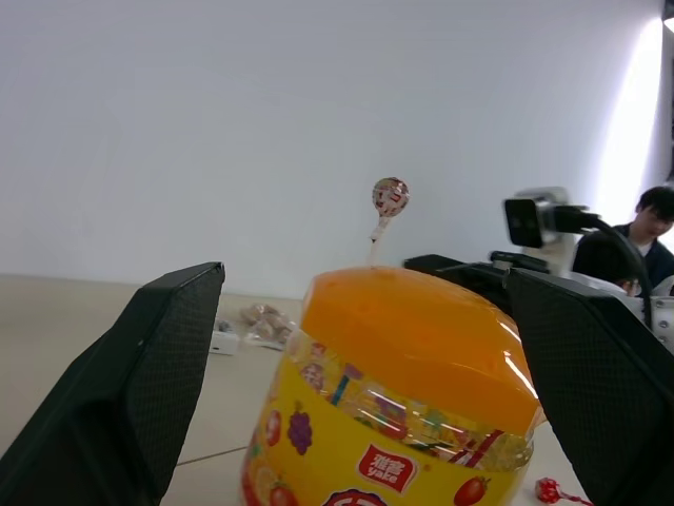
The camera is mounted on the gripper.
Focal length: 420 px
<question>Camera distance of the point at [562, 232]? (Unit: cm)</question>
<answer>around 29.3 cm</answer>
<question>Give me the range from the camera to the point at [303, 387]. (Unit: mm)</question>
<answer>around 191 mm</answer>
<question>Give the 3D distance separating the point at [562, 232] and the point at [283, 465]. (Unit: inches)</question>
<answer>around 9.4 in</answer>
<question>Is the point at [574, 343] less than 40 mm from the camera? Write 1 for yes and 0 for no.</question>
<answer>0</answer>
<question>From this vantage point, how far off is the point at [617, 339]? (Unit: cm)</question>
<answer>around 6.5 cm</answer>
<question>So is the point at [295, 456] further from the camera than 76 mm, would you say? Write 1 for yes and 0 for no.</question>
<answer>1</answer>
